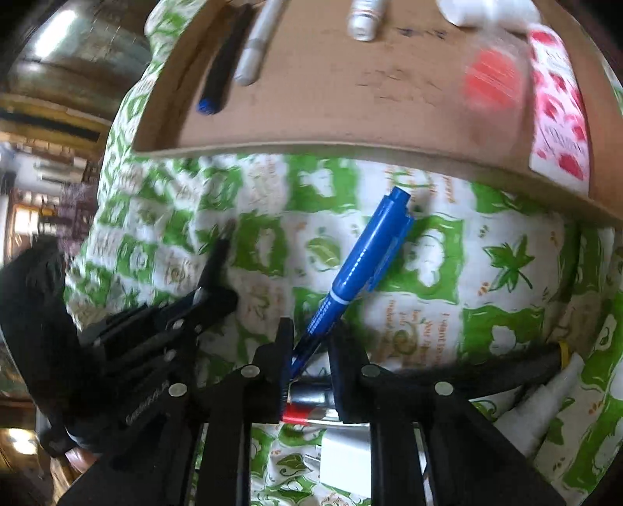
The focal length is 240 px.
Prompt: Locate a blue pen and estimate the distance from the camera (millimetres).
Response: (366, 256), 80 mm

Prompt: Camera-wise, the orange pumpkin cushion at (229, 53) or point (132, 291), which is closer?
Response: not visible

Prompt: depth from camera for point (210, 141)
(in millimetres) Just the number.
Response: 143

